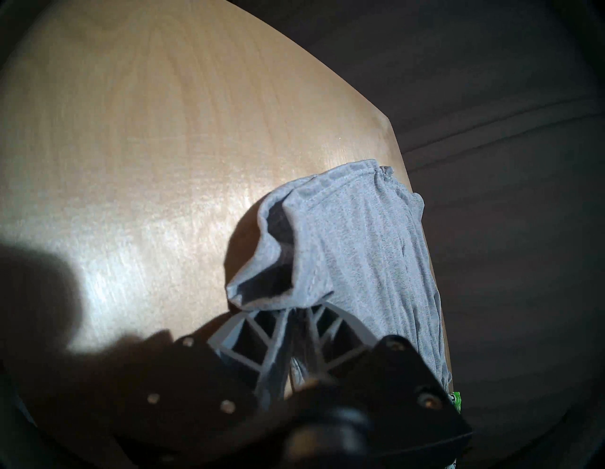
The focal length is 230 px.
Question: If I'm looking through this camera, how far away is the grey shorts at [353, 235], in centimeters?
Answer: About 18.6 centimeters.

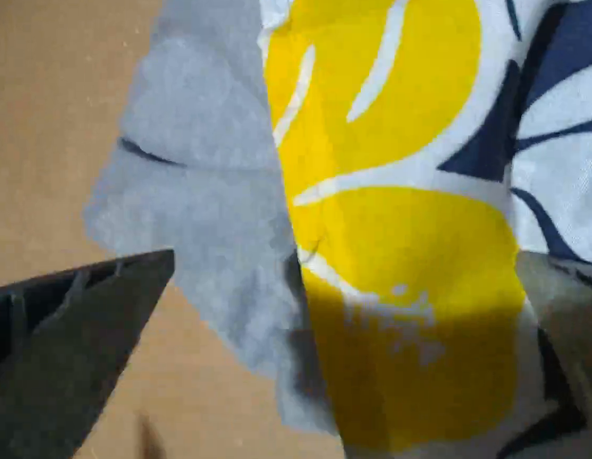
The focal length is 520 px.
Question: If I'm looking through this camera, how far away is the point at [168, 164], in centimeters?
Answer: About 19.7 centimeters.

